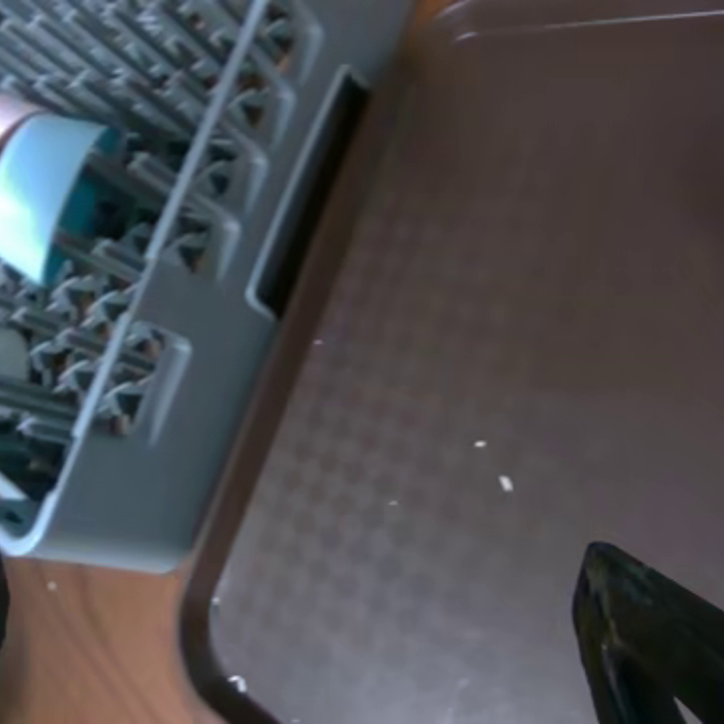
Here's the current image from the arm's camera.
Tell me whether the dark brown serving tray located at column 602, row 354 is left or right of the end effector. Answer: right
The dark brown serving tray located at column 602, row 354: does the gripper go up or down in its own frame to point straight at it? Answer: down
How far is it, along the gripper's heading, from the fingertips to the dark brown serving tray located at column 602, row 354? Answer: 18.4cm
